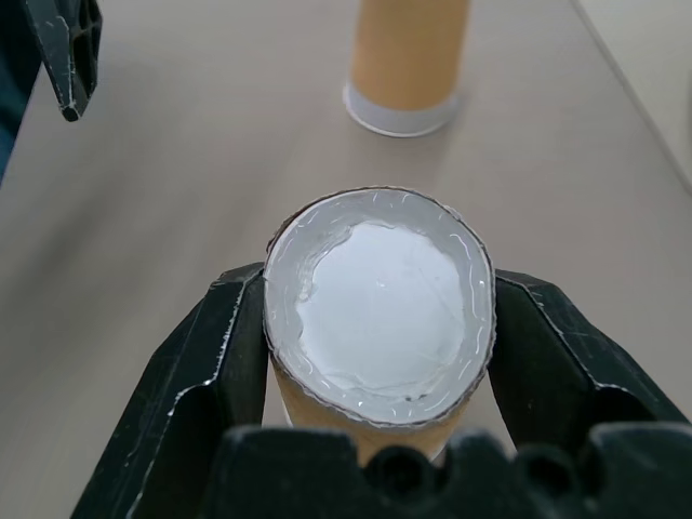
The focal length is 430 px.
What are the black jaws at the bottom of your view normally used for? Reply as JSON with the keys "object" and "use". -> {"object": "gripper jaws", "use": "grasping and holding objects"}
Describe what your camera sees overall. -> A dark, scuffed two-fingered gripper is holding a tan cylindrical object with a round white end facing the camera. Another tan cylinder with a white rim at its base stands on the plain beige-grey surface beyond it. Part of another dark, pointed object pokes in at the top left.
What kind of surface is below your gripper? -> A smooth, plain beige-grey surface
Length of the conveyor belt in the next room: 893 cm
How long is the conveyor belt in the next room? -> The conveyor belt in the next room is 893 cm long.
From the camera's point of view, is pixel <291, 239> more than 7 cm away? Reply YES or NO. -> YES
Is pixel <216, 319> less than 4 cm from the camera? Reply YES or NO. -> NO
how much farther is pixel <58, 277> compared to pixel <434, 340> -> around 10.1 cm
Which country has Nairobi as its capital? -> Kenya
